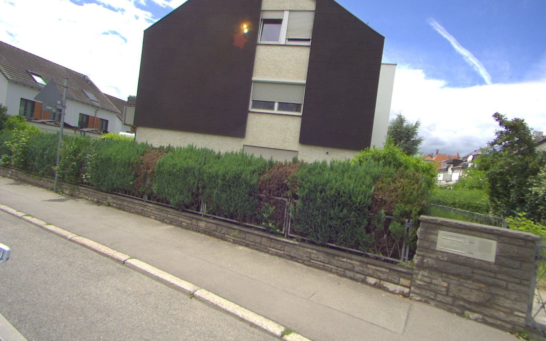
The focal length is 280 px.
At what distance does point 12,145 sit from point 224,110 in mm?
8383

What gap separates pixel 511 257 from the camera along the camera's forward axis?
11.0ft

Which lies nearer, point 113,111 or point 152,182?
point 152,182

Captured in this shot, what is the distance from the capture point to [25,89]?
85.6 feet

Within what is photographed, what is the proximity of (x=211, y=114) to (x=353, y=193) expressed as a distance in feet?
29.7

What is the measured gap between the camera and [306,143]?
11.2 m

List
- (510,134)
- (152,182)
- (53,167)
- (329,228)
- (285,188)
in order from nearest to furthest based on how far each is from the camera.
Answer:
(329,228) < (285,188) < (152,182) < (53,167) < (510,134)

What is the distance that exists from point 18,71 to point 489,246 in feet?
121

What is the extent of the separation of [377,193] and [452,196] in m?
15.7

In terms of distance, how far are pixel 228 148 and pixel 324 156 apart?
4.07 meters

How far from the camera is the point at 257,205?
17.7 ft

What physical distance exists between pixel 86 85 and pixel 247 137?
34.5 m

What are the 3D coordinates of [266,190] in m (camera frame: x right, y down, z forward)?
(-0.16, 0.23, 5.42)

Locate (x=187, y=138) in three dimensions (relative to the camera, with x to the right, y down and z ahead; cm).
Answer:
(-386, -170, 1253)

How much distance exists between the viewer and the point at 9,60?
26975mm

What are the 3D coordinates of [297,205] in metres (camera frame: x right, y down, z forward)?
(0.42, 0.49, 5.16)

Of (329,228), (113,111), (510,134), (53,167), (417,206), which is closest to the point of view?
(417,206)

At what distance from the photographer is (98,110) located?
110 feet

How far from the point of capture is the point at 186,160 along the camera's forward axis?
6583mm

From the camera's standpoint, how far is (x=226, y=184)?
573 cm

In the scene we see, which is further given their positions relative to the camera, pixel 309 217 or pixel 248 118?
pixel 248 118

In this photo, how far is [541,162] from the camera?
11.0m

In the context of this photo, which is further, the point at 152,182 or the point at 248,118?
the point at 248,118
